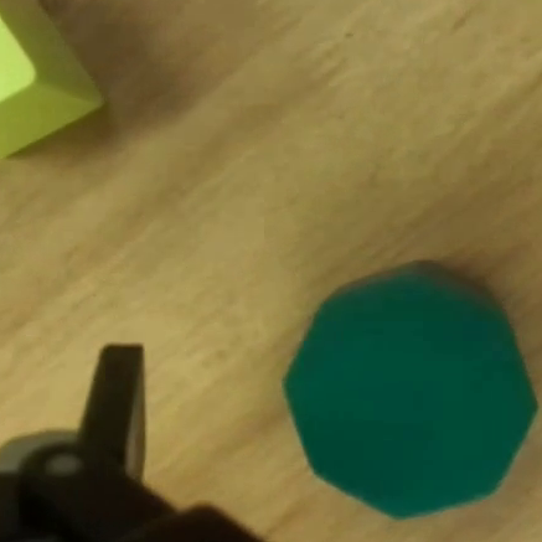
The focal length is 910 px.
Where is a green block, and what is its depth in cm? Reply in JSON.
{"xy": [409, 397], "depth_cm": 14.0}
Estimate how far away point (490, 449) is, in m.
0.140
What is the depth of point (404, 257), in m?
0.179
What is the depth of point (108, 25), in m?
0.192
